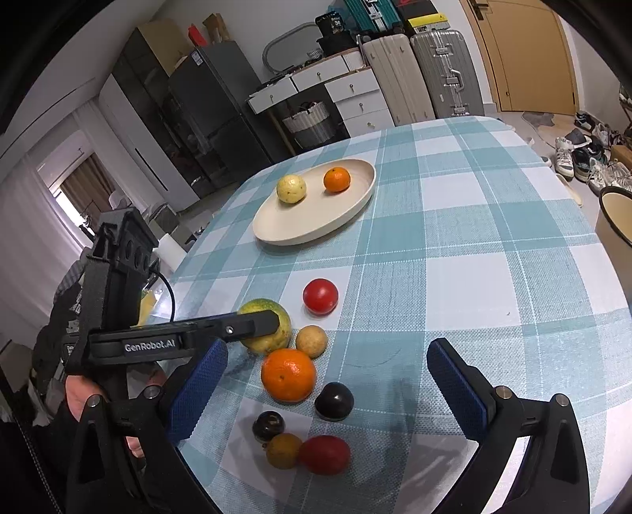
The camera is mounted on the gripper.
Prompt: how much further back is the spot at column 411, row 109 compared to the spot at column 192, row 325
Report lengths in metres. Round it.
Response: 1.16 meters

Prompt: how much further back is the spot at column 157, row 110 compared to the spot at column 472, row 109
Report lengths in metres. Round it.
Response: 0.62 meters

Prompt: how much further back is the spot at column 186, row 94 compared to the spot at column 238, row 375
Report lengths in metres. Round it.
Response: 1.26 meters

